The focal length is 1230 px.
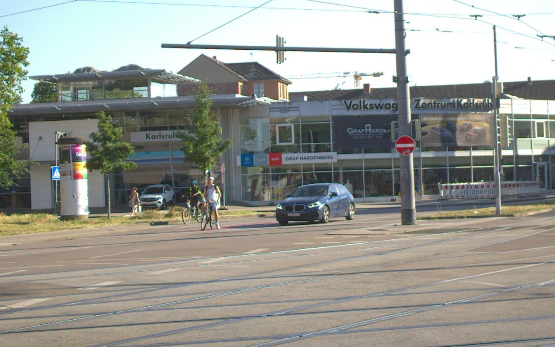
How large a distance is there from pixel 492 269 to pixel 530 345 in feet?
30.3

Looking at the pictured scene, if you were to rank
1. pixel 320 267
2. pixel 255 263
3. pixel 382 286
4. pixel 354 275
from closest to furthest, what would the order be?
pixel 382 286, pixel 354 275, pixel 320 267, pixel 255 263

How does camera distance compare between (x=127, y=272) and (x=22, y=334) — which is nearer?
(x=22, y=334)

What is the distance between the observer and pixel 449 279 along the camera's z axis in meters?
18.1

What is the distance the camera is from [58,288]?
18868mm

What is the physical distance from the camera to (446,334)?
39.1ft

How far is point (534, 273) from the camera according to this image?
1881 cm

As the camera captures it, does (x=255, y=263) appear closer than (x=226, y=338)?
No

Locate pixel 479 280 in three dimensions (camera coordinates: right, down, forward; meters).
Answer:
(2.95, 1.55, 18.02)

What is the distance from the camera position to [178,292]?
57.6 ft

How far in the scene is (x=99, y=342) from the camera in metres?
12.1

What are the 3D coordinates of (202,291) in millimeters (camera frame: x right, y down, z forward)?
(-1067, 1674, 17578)

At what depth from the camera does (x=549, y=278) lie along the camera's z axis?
18007mm

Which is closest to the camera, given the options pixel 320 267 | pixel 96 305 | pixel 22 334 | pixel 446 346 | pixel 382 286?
pixel 446 346

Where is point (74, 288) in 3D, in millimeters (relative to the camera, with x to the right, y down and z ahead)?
(-3114, 1754, 18957)

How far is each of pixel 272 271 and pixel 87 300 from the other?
17.2 feet

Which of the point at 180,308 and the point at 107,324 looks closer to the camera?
the point at 107,324

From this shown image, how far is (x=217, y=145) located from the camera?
68.5m

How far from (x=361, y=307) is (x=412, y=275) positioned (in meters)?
4.88

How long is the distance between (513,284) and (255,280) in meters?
4.20

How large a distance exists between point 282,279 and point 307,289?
6.64 feet

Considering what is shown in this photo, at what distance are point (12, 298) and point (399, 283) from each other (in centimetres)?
553

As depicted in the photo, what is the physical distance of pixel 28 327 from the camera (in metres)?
13.7
